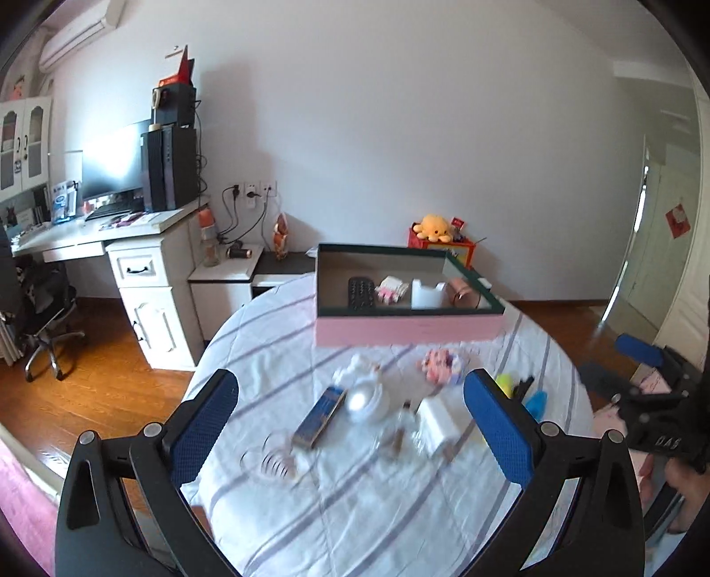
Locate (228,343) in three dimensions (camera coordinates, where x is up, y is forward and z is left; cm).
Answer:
(-6.9, 34.1, 16.3)

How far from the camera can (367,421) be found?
0.798 ft

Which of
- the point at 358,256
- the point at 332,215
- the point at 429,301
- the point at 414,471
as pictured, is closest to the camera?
the point at 414,471

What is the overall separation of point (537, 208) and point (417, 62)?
1234 millimetres

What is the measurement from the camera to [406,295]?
485mm

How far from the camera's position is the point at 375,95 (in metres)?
1.12

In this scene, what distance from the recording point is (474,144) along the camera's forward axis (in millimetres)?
1280

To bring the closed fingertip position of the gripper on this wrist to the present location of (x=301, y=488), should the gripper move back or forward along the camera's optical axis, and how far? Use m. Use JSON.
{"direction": "forward", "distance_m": 0.055}

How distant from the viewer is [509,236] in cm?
158.7

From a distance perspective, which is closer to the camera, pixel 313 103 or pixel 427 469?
pixel 427 469

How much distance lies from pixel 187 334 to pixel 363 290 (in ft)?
3.22

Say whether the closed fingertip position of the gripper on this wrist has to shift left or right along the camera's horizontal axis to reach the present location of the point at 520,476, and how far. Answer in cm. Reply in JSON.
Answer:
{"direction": "right", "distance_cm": 4.9}

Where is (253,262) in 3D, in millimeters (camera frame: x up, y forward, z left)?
(136, 1220, 446)

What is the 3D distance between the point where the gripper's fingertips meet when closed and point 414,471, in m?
0.16

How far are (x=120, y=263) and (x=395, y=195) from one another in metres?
1.36

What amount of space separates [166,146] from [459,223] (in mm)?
1548

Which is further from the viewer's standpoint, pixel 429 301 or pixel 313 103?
pixel 313 103

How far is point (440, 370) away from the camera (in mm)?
306

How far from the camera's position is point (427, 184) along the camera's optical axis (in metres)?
1.38

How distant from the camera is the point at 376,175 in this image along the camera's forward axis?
1331 mm

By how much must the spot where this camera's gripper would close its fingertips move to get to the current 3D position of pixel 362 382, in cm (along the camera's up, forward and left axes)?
(-5.3, 12.5, -1.3)

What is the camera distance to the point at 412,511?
168mm

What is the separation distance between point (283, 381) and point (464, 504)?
0.764 ft

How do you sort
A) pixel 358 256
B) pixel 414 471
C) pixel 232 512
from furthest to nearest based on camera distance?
pixel 358 256 > pixel 414 471 > pixel 232 512

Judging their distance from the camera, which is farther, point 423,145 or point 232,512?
point 423,145

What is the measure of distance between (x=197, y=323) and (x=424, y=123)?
60.39 inches

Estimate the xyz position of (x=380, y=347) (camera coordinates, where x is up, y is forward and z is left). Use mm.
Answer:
(-75, 364, -43)
